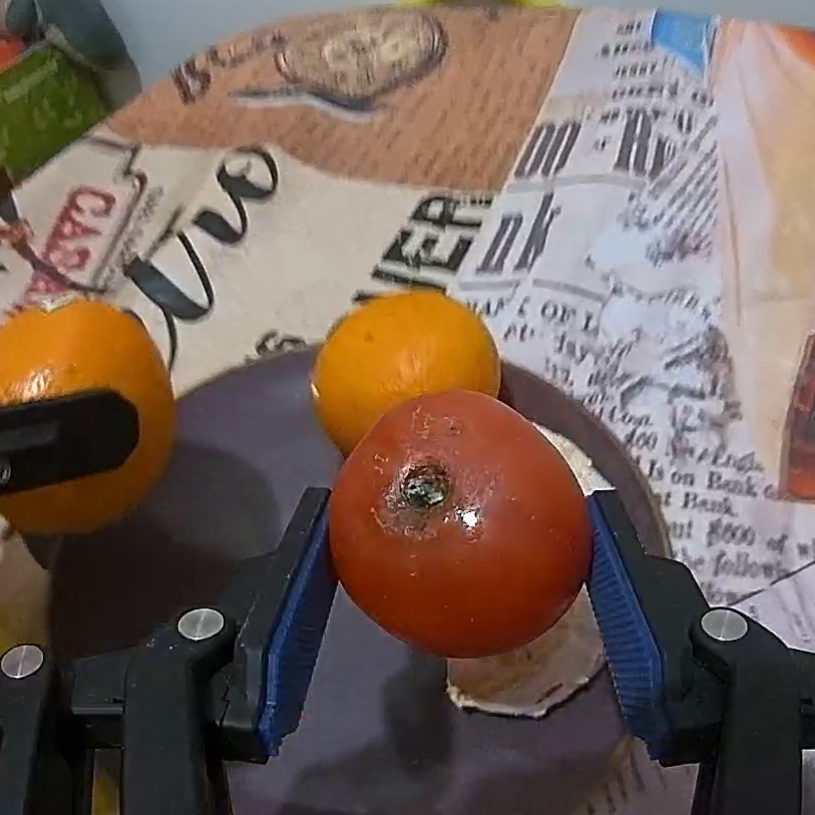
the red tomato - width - 47 millimeters
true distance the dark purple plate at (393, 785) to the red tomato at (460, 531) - 96 millimeters
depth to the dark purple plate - 133 millimeters
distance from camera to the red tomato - 93 millimeters
